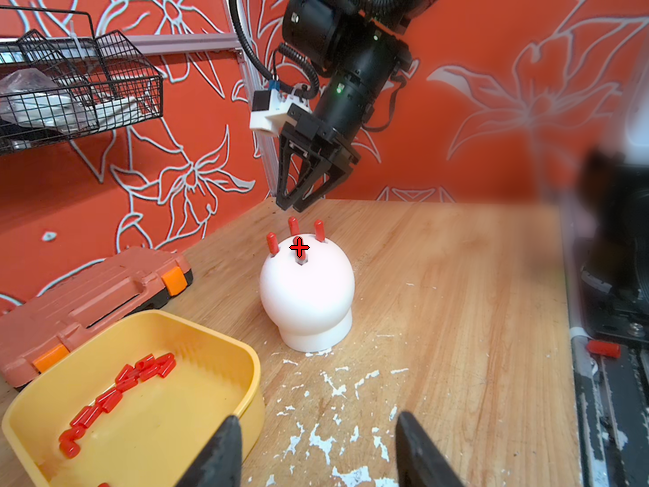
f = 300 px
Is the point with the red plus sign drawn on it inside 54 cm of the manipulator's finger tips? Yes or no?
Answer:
Yes.
